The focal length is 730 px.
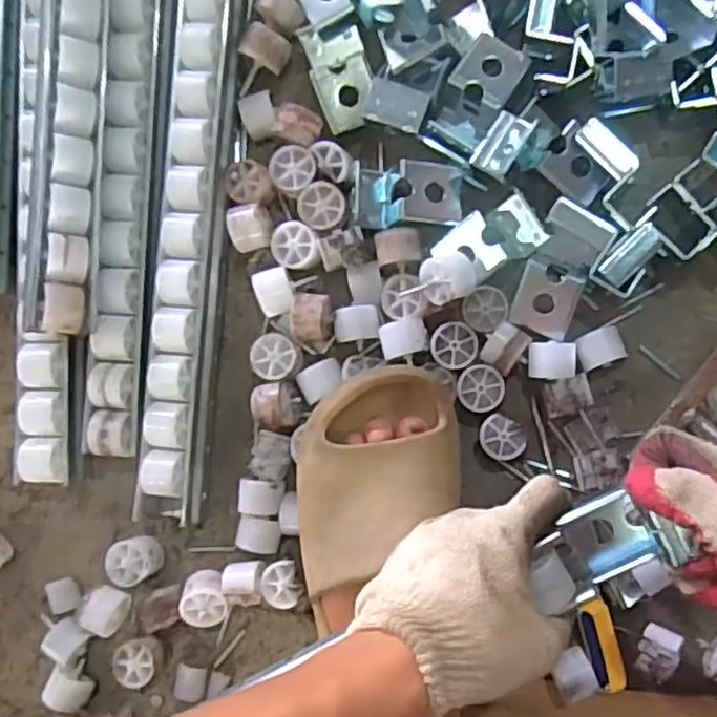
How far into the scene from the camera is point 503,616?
351 millimetres

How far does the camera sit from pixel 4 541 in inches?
24.55

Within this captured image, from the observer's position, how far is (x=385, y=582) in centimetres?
38.9

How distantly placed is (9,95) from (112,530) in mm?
357

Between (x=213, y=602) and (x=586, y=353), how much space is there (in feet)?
1.10

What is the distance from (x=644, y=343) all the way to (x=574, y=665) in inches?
9.41

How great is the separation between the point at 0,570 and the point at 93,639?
0.316 ft

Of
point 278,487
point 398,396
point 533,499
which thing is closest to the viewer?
point 533,499

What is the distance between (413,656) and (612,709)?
0.27m

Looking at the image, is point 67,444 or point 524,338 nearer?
point 524,338

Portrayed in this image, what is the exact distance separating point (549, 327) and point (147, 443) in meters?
0.31

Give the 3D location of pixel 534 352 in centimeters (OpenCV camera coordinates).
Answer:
(13.0, -0.5, 51.9)

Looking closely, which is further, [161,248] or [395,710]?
[161,248]

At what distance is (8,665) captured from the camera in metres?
0.63

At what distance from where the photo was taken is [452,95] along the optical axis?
1.840 feet

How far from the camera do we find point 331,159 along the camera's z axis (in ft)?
1.85

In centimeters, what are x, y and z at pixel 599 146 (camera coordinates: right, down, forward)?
(17.3, -15.2, 50.6)

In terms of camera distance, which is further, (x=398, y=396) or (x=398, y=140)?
(x=398, y=140)

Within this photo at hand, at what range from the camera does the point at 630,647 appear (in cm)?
50.1

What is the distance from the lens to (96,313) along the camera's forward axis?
0.57 m

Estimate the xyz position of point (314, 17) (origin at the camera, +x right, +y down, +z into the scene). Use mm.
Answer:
(-30, -256, 562)

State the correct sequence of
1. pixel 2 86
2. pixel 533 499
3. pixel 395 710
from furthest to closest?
pixel 2 86, pixel 533 499, pixel 395 710

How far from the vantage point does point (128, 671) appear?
0.57 meters
